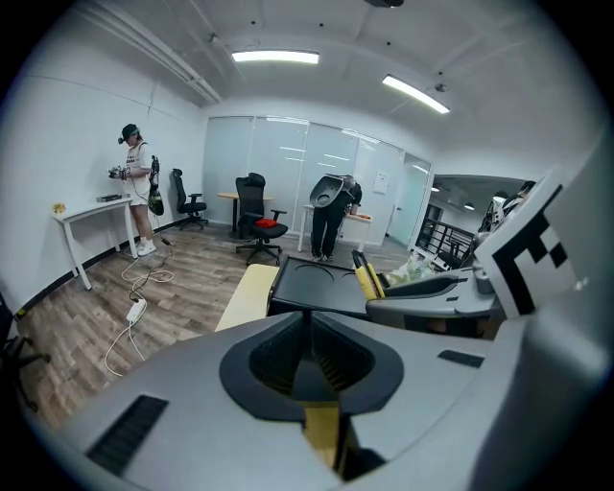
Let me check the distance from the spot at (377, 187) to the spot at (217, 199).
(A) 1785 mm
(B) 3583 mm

(B) 3583 mm

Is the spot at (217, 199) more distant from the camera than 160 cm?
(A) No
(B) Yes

(B) Yes

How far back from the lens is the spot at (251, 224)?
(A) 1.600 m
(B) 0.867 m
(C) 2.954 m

(A) 1.600 m

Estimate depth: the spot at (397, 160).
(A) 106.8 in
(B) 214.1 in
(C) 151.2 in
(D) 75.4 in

(A) 106.8 in

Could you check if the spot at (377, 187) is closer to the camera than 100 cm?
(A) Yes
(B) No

(B) No

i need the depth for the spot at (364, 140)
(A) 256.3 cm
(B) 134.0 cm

(A) 256.3 cm

